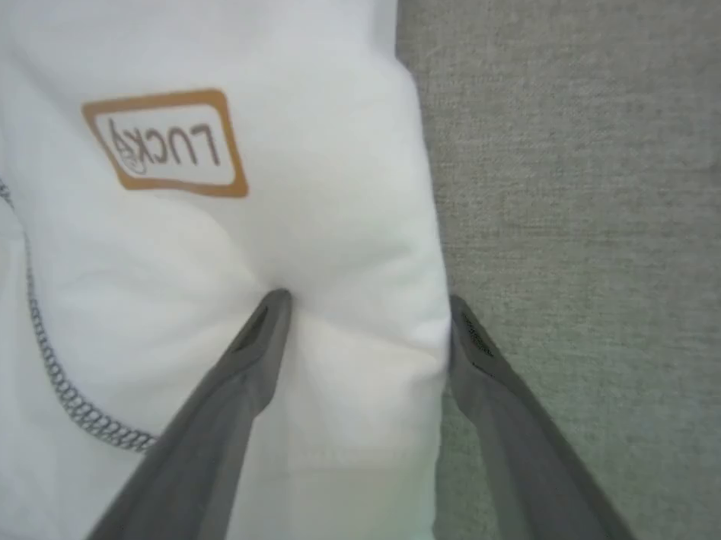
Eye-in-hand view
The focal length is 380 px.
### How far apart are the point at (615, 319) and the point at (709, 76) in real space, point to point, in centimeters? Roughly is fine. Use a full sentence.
Between the point at (615, 319) and the point at (709, 76), the distance is 6 cm.

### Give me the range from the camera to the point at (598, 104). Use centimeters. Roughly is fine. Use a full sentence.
From the lens, the point at (598, 104) is about 9 cm away.

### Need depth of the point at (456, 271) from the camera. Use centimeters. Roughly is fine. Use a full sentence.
The range from the camera to the point at (456, 271) is 10 cm.

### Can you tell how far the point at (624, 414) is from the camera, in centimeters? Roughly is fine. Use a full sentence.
Looking through the camera, the point at (624, 414) is about 9 cm away.

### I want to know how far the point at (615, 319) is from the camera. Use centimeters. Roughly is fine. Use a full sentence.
Relative to the camera, the point at (615, 319) sits at a depth of 9 cm.

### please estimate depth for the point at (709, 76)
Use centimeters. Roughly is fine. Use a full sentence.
The camera's distance to the point at (709, 76) comes out to 8 cm.

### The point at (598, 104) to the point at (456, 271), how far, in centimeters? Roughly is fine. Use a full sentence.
Measured point to point, the point at (598, 104) and the point at (456, 271) are 5 cm apart.

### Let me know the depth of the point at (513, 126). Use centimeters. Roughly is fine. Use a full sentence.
From the look of it, the point at (513, 126) is 10 cm from the camera.

